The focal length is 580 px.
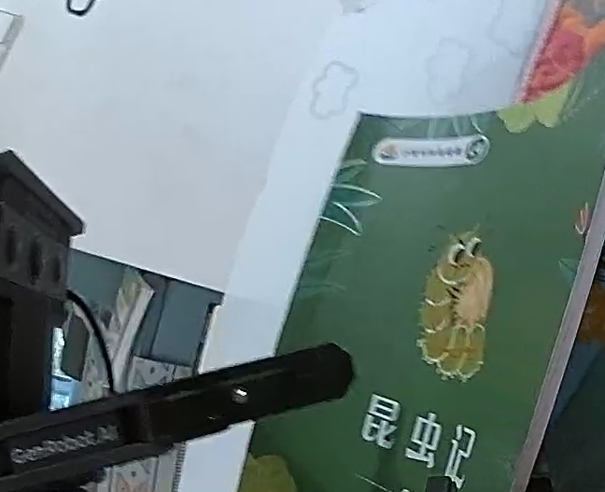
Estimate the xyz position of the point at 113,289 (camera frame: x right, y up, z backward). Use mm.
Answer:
(-585, -110, -1706)

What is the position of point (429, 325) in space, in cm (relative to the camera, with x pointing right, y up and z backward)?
(3.4, -2.1, -15.2)

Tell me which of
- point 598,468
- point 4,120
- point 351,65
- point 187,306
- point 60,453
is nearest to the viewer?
point 598,468

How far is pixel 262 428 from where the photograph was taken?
202 mm

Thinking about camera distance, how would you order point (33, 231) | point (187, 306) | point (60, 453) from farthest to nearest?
point (187, 306), point (33, 231), point (60, 453)

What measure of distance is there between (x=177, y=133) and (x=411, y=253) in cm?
134.3

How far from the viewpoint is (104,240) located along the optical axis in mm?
1429

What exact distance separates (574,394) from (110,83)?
1422mm

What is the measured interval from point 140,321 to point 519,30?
1.431 meters

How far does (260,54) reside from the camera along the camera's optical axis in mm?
1453

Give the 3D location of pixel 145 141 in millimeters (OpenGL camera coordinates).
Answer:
(-405, 267, -1410)

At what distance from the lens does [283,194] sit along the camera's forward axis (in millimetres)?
500

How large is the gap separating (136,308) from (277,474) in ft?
4.730

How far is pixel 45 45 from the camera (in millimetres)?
1298

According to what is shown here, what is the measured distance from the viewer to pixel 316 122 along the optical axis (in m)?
0.499

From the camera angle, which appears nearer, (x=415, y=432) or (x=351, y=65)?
(x=415, y=432)

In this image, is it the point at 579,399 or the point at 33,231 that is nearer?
the point at 579,399

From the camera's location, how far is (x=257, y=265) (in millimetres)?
499

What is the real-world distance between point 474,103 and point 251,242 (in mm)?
288

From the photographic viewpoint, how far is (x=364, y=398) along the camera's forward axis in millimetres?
165

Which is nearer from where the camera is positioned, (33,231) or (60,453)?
(60,453)

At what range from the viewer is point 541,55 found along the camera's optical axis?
234mm
